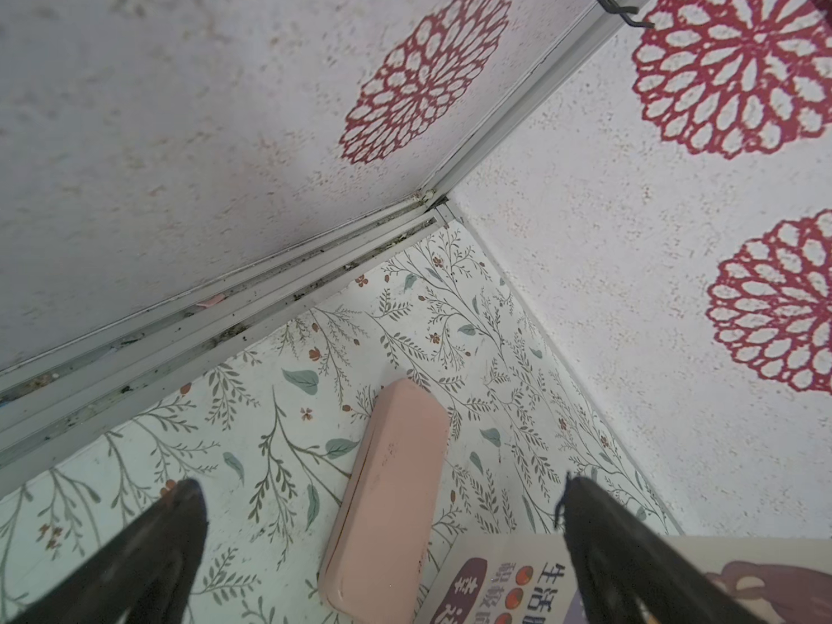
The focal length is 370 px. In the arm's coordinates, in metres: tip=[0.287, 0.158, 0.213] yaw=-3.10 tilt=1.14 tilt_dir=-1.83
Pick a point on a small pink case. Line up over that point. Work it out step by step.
Small pink case: pixel (378, 543)
Spot straight below the gripper: (208, 534)
Gap right in the picture ≈ 0.108 m
Gap up in the picture ≈ -0.005 m
Picture right, in the arm's axes = (cos(yaw), sin(yaw)) = (cos(-3.10), sin(-3.10)) = (-0.999, -0.042)
Picture up, in the arm's axes = (-sin(yaw), cos(yaw)) = (0.042, -0.999)
Move = gap right * picture right + gap up * picture up = 0.108 * (-0.999, -0.042) + (-0.005) * (0.042, -0.999) = (-0.108, 0.000) m
New position = tip + move = (0.287, 0.158) + (-0.108, 0.000) = (0.179, 0.158) m
Length of the move = sqrt((-0.108)^2 + 0.000^2) = 0.108 m
Lined up before moving (within 0.02 m)? 0.108 >= 0.02, so no
